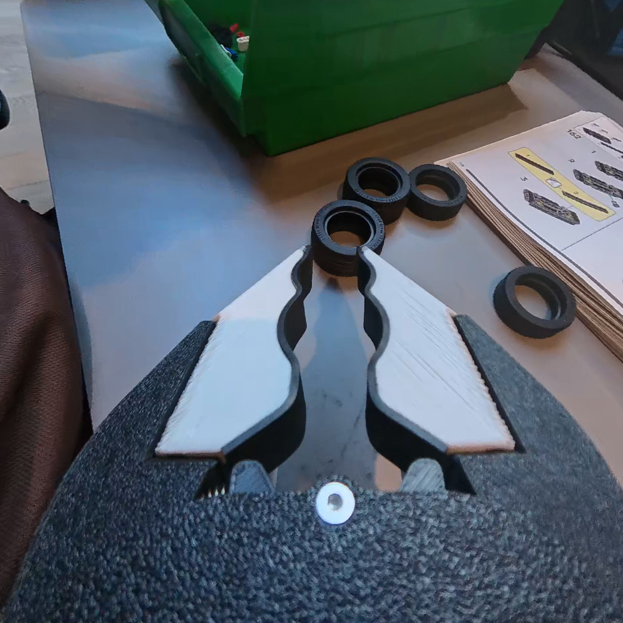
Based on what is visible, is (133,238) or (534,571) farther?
(133,238)

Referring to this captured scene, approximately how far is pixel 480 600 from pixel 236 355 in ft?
0.208

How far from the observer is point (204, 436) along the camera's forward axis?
6.9 centimetres

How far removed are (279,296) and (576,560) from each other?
8.4 cm

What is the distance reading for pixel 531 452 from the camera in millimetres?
62

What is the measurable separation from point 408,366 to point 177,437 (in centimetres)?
5.1

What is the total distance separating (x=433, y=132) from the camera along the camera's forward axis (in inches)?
10.48

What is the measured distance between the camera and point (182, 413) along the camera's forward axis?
0.241 feet

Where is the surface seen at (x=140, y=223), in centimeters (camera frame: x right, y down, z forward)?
(-10.3, -5.5, 21.4)

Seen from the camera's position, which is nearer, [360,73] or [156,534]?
[156,534]

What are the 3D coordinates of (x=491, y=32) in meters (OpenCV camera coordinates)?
(0.140, -0.216, 0.235)

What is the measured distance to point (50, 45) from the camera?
0.292 meters

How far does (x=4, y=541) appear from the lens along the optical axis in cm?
15.4

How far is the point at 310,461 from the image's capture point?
0.521 ft

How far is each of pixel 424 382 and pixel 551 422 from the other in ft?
0.084

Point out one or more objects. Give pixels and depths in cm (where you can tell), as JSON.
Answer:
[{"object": "grey table", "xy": [153, 210], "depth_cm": 21.9}, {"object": "open instruction booklet", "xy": [591, 231], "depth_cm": 20.3}, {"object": "black tyre", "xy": [347, 236]}]

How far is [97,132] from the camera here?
24.7 cm

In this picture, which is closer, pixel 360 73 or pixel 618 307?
pixel 618 307
